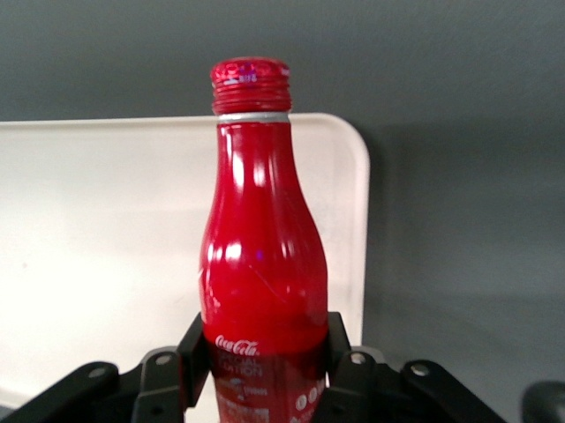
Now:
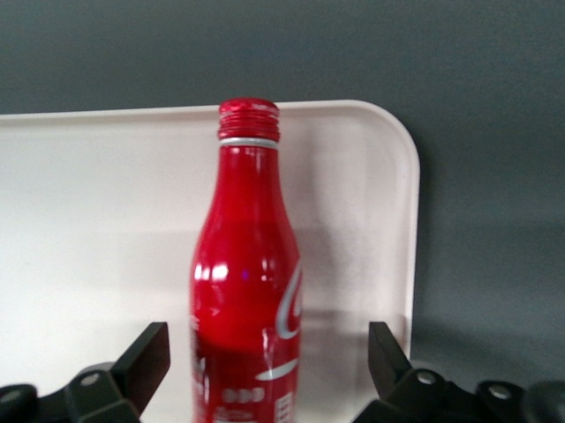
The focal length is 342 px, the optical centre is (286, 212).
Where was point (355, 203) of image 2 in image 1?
[325, 188]
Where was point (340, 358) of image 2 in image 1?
hidden
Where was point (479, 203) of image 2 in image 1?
[414, 187]
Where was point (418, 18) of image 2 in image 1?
[370, 47]
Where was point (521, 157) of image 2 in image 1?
[443, 153]
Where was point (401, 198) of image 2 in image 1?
[358, 185]
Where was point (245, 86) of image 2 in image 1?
hidden
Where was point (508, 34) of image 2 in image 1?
[435, 62]
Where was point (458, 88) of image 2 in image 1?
[399, 102]
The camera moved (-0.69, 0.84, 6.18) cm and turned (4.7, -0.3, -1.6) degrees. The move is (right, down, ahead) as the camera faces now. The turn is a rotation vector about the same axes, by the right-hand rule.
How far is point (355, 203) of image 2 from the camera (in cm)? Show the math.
Same point in image 1: (325, 188)
Lens distortion: small
Corrected for the turn = (325, 188) rotated by (-4.7, 0.3, 1.6) degrees = (327, 217)
Disparity in x = 327 - 355 = -28 px
Pixels from centre = 327 - 286 = 41 px
Depth = (focal length × move right - pixels from centre × move ahead) / disparity = (342 × (-0.69) - 41 × 6.18) / (-28) = (-235.98 - 253.38) / (-28) = -489.36 / (-28) = 17.5 cm
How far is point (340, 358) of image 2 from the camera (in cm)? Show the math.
Same point in image 1: hidden, so can't triangulate
Estimated depth ≈ 17.6 cm
